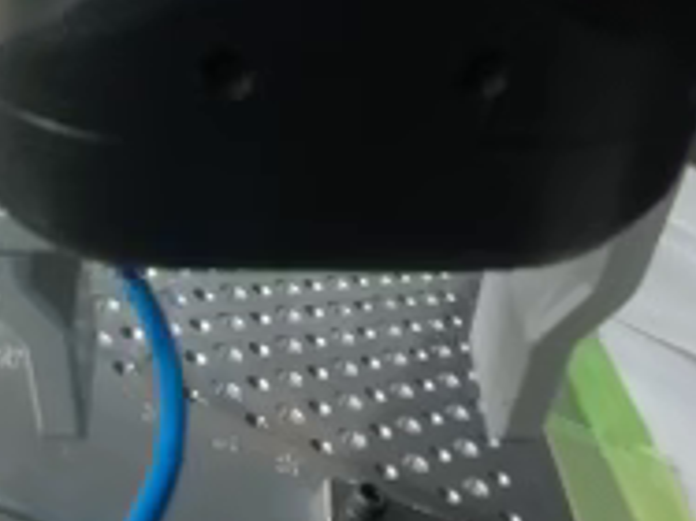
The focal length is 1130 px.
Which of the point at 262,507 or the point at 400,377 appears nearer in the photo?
the point at 262,507

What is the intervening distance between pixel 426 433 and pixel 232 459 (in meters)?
0.08

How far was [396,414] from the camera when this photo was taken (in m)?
0.35

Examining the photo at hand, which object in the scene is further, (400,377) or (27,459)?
(400,377)

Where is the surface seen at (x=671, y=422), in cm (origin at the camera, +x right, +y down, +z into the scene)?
(12.2, 6.2, 44.7)

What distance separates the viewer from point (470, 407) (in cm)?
37.6

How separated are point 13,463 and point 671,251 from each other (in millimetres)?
564

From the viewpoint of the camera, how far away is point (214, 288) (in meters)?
0.36

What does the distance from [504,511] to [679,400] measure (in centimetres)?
16.8

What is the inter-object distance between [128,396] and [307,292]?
0.387 feet

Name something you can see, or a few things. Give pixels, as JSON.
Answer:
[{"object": "blue cable", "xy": [150, 500]}]

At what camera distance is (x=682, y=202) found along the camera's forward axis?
854 mm

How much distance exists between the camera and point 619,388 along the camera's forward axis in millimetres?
452

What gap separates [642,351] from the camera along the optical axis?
501 millimetres

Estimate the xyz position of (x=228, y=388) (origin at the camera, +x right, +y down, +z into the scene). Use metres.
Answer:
(-0.033, 0.036, 0.317)

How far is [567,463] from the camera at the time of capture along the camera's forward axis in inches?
14.79

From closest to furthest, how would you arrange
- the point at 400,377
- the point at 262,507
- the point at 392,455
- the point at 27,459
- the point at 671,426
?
the point at 27,459, the point at 262,507, the point at 392,455, the point at 400,377, the point at 671,426

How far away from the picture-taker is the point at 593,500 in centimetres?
36.2
